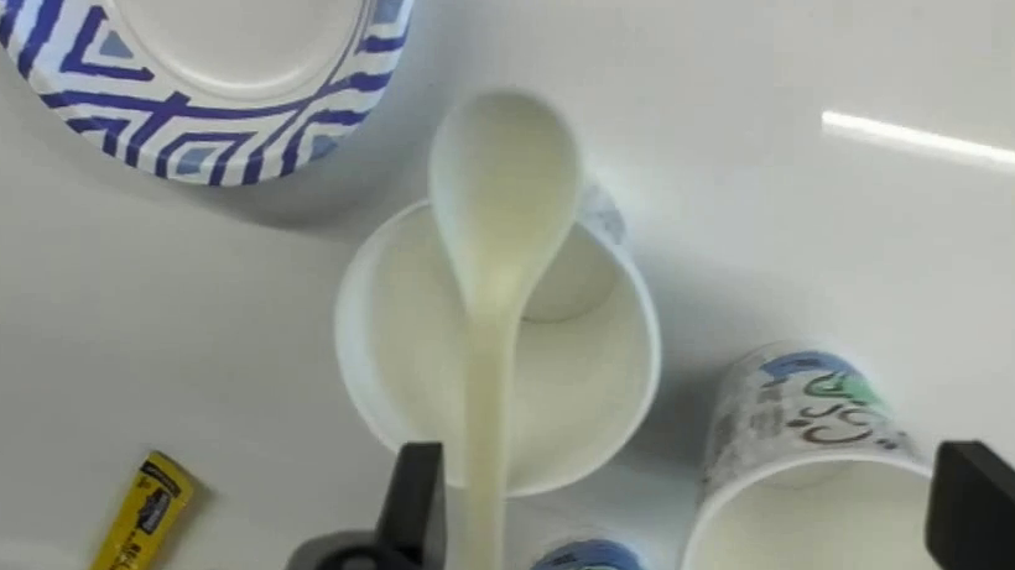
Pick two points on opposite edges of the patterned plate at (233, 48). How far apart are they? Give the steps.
Real size ~ 13.7 cm
Opposite edges: (3, 48), (405, 48)
Apparent size = 405 - 3 = 402 px
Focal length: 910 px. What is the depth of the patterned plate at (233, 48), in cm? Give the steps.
Distance from the camera = focal length * real size / apparent size = 910 * 13.7 / 402 = 31.0 cm
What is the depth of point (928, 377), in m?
0.343
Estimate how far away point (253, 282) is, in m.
0.369
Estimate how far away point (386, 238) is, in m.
0.237
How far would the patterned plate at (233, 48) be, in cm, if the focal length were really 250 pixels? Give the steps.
Distance from the camera = focal length * real size / apparent size = 250 * 13.7 / 402 = 8.5 cm
